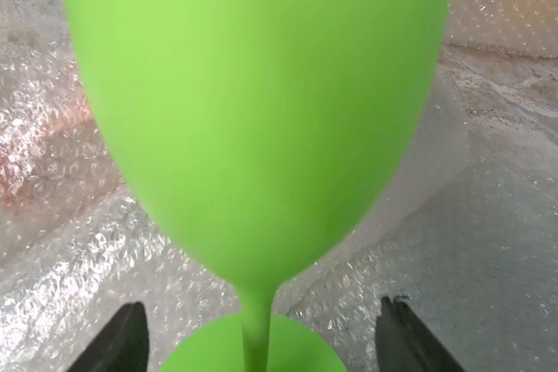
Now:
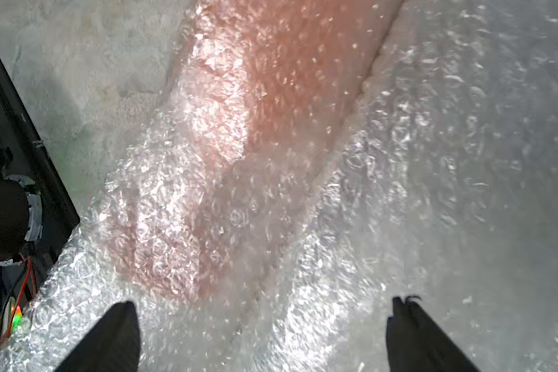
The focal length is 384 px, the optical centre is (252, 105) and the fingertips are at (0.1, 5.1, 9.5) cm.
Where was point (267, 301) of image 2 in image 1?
[73, 227]
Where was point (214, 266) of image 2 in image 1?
[46, 176]
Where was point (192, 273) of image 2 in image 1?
[25, 170]
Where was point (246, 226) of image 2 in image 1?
[90, 162]
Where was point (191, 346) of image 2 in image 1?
out of view
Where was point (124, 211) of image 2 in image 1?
out of view
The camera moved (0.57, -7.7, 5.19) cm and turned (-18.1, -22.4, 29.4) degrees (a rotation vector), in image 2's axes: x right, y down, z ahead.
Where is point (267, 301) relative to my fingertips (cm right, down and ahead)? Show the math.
Match in image 1: (73, 227)
Lens distortion: small
Without the rotation = (73, 227) rotated by (18.1, 22.4, -29.4) degrees = (277, 128)
Shift in y = 128 - 301 = -173 px
Pixels from centre = 128 - 105 = 23 px
Depth = (focal length * move down - pixels from centre * move ahead) / shift = (384 * (-7.7) - 23 * 5.19) / (-173) = (-2956.8 - 119.37) / (-173) = -3076.17 / (-173) = 17.8 cm
Right of the camera ≈ 0.7 cm
Down from the camera ≈ 8.4 cm
Offset = (right, down, depth) - fingertips = (0.7, 8.4, 17.8) - (0.1, 5.1, 9.5) = (0.6, 3.3, 8.3) cm
Between the fingers? no
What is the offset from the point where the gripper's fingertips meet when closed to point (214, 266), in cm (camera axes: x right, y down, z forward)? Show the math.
Match in image 1: (46, 176)
Lens distortion: small
Without the rotation = (46, 176) rotated by (18.1, 22.4, -29.4) degrees = (235, 101)
Shift in y = 101 - 266 = -165 px
Pixels from centre = 101 - 105 = -4 px
Depth = (focal length * move down - pixels from centre * move ahead) / shift = (384 * (-7.7) - (-4) * 5.19) / (-165) = (-2956.8 - (-20.76)) / (-165) = -2936.04 / (-165) = 17.8 cm
Right of the camera ≈ -1.8 cm
Down from the camera ≈ 6.9 cm
Offset = (right, down, depth) - fingertips = (-1.8, 6.9, 17.8) - (0.1, 5.1, 9.5) = (-1.9, 1.8, 8.3) cm
Between the fingers? no
